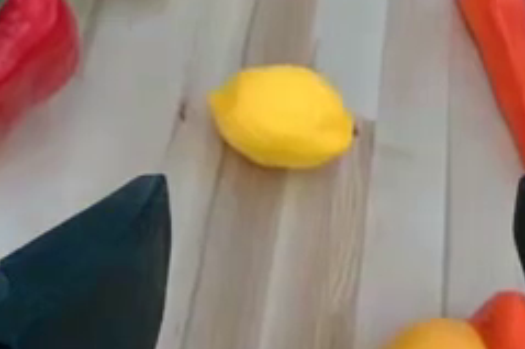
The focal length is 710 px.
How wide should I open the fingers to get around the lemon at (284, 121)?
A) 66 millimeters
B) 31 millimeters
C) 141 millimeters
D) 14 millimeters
A
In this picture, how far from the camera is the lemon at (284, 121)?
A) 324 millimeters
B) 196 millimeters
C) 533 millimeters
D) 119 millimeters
A
